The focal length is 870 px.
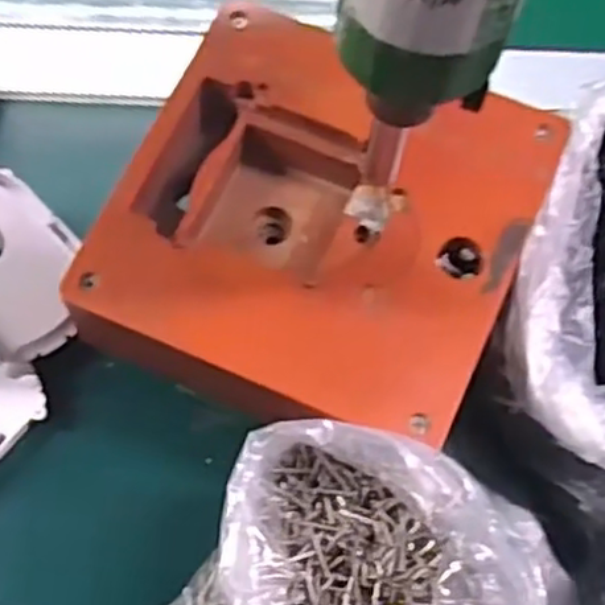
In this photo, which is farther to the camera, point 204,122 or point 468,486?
point 204,122

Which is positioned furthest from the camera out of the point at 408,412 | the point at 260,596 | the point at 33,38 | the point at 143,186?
the point at 33,38

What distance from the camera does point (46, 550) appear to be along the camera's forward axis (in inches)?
13.81

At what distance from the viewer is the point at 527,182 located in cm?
34.7

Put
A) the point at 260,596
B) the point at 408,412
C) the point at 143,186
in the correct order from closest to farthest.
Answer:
the point at 260,596, the point at 408,412, the point at 143,186

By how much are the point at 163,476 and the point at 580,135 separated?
0.223 metres

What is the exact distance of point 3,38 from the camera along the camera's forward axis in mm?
439

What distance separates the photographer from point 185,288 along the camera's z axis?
0.323 m

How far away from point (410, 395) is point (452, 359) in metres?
0.020

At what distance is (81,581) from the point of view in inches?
13.79

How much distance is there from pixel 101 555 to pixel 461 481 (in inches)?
6.37

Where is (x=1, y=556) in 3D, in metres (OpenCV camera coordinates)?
(-0.125, 0.106, 0.345)

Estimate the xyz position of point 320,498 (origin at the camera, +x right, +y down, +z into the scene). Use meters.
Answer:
(0.007, 0.072, 0.313)

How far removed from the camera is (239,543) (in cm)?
28.4

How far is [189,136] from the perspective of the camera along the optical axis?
0.363m

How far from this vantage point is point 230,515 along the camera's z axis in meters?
0.286

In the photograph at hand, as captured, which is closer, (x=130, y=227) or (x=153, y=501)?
(x=130, y=227)

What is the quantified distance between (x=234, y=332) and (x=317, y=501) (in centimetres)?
6.9

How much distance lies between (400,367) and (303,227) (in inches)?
3.30

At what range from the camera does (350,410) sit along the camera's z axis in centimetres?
30.7

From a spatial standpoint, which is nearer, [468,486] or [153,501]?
[468,486]

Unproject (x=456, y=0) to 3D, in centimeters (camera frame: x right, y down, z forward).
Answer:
(3.4, -6.6, 20.7)
